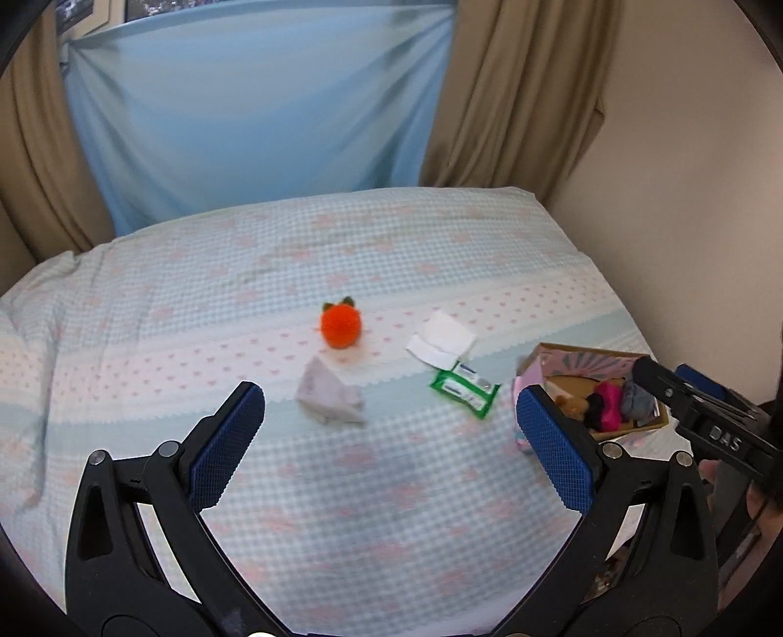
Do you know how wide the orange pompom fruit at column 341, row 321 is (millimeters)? 74 millimeters
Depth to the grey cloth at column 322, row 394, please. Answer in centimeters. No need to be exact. 48 centimeters
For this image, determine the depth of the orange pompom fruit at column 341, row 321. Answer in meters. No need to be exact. 0.52 meters
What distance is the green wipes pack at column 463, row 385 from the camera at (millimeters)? 526 millimeters
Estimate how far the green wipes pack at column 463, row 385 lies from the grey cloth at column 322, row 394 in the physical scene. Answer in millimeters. 252 millimeters
